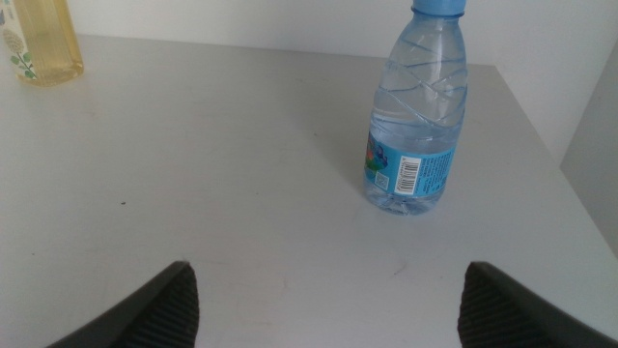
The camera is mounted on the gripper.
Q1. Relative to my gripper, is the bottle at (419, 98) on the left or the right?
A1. Right

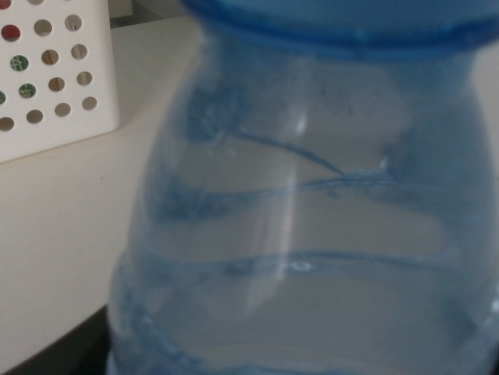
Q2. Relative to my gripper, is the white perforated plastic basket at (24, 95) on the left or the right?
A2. Left

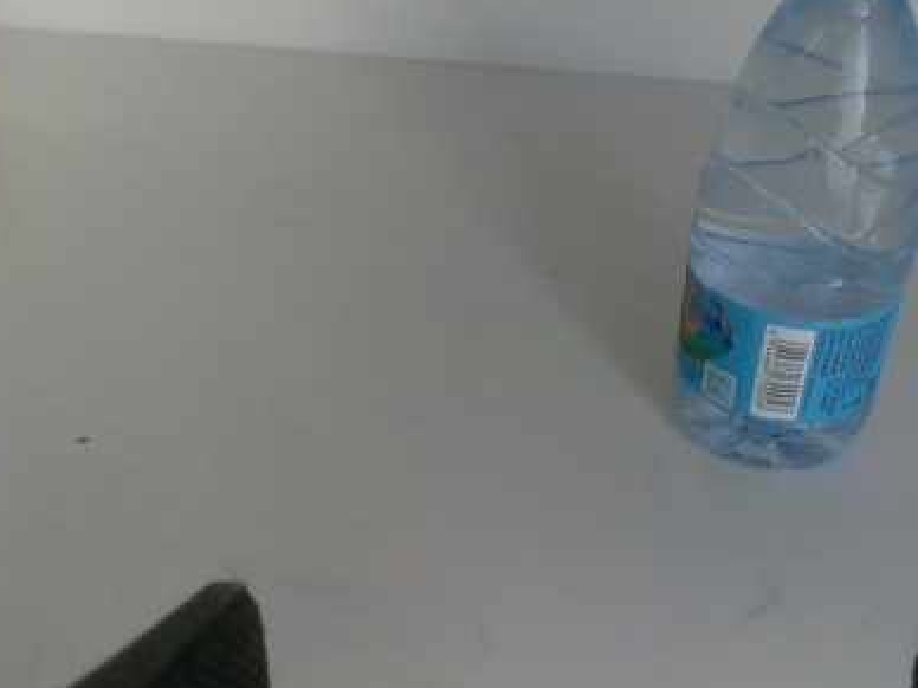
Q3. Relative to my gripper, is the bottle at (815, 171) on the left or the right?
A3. Right

